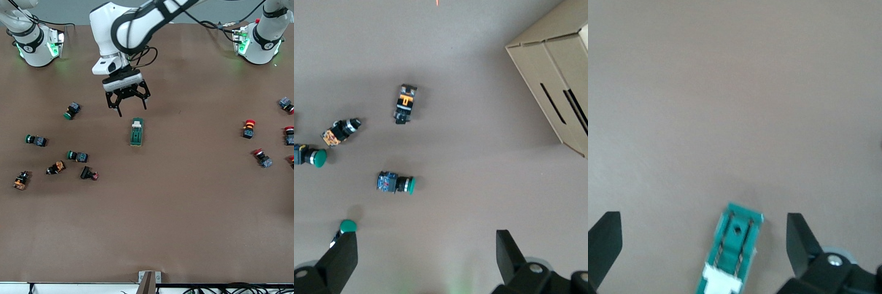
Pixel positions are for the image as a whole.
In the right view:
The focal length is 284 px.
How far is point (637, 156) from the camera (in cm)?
39.4
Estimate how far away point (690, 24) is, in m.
0.50
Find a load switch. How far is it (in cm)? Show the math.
Location: (732, 250)
Opposite edges: (712, 247), (751, 260)
Apparent size = sqrt((751 - 712)**2 + (260 - 247)**2) = 41 px
Actual size ~ 4.2 cm
Depth = focal length * actual size / apparent size = 284 * 4.2 / 41 = 29.1 cm
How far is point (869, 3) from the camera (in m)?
0.49
